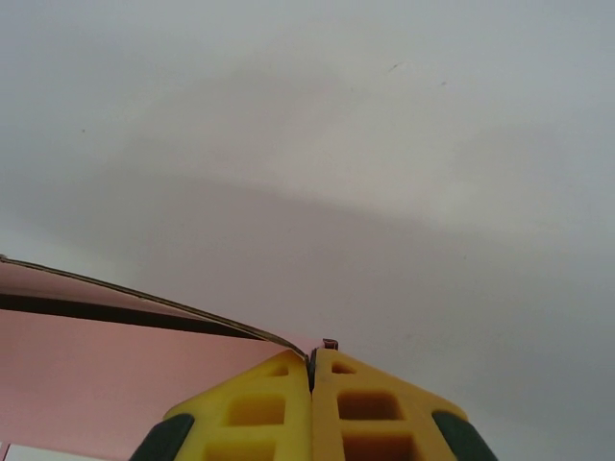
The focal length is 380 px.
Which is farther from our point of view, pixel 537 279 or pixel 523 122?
pixel 523 122

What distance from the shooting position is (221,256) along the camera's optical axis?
9.46 inches

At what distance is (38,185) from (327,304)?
239mm

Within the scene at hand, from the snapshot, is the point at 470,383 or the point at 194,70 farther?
the point at 194,70

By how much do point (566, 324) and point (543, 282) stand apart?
0.079 ft

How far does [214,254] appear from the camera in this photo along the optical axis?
241mm

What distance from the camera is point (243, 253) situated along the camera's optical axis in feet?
0.787

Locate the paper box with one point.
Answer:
[106, 370]

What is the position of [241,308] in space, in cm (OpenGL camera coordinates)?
(-4.1, -4.7, -22.4)

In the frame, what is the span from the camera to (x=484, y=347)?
200 millimetres

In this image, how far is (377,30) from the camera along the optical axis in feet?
1.028

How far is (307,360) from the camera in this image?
8.5cm

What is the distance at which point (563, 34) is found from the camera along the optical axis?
0.944 feet

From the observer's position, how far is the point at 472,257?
221mm

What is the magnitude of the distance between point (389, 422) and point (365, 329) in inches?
6.01

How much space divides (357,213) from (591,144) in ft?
0.528

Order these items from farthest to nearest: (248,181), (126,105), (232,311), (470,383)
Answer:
(126,105) > (248,181) > (232,311) > (470,383)

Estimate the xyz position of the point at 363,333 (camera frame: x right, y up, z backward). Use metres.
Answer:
(0.030, -0.058, -0.210)
